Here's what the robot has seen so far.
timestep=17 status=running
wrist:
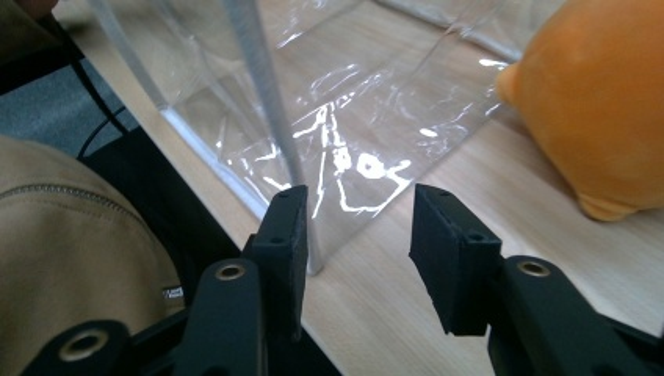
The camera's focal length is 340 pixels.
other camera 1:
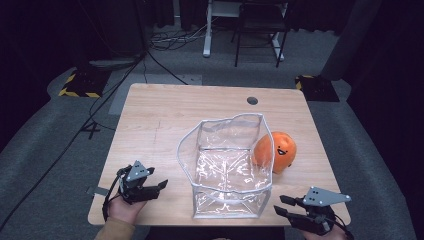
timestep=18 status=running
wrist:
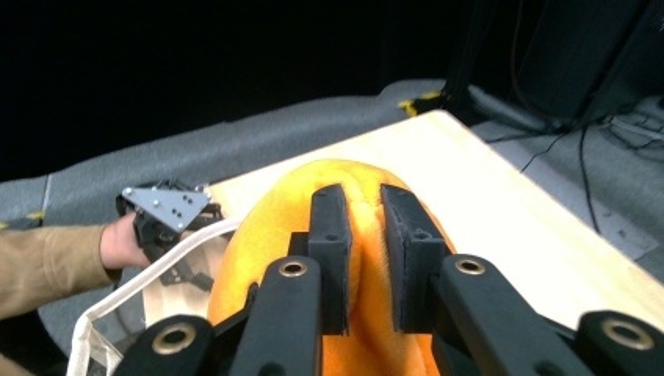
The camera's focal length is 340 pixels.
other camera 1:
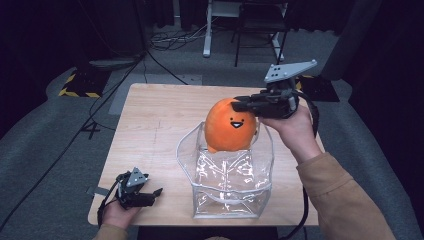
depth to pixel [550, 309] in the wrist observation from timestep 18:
407 millimetres.
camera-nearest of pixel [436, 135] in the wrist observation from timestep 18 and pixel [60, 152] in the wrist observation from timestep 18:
Pixel [436, 135] in the wrist observation from timestep 18.
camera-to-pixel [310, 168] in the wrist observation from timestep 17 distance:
243 millimetres.
